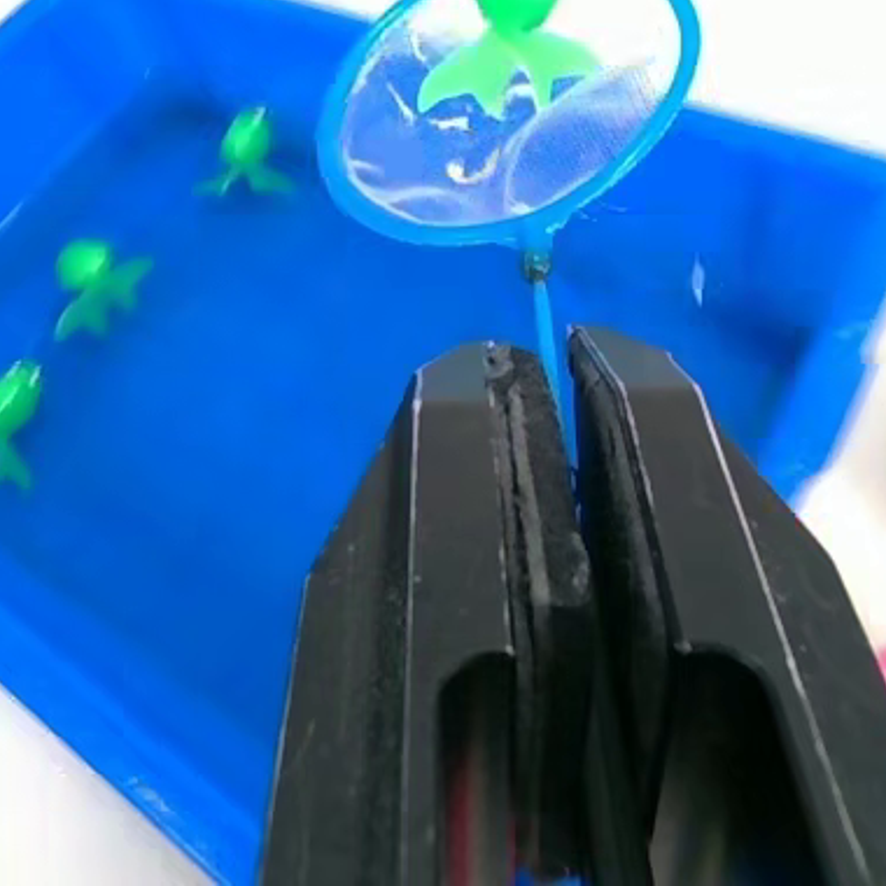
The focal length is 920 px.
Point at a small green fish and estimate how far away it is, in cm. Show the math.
Location: (250, 138)
Edge pixels: (243, 113), (245, 181)
Apparent span = √((245 - 243)² + (181 - 113)²) = 68 px
Actual span ≈ 2.5 cm
Distance from the camera = focal length · actual span / apparent span = 920 · 2.5 / 68 = 33.8 cm
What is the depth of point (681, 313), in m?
0.258
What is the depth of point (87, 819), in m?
0.217
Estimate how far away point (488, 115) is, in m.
0.171
